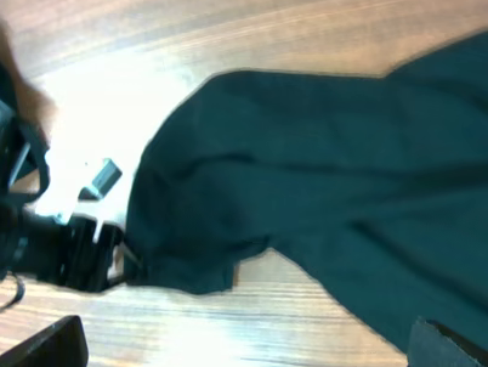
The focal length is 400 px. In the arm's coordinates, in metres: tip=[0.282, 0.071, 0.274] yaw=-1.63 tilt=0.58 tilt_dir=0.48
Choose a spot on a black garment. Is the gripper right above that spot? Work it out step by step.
Black garment: pixel (442, 181)
Where the gripper would land: (357, 249)
Gap right in the picture ≈ 0.072 m
Gap up in the picture ≈ 0.061 m
Picture right, in the arm's axes = (cos(yaw), sin(yaw)) = (cos(-1.63), sin(-1.63)) = (-0.059, -0.998)
Picture up, in the arm's axes = (-sin(yaw), cos(yaw)) = (0.998, -0.059)
Move = gap right * picture right + gap up * picture up = 0.072 * (-0.059, -0.998) + 0.061 * (0.998, -0.059) = (0.057, -0.075) m
Target = tip + move = (0.282, 0.071) + (0.057, -0.075) = (0.339, -0.004) m
Length of the move = sqrt(0.057^2 + (-0.075)^2) = 0.094 m
Lined up (within 0.02 m)? 0.094 >= 0.02, so no
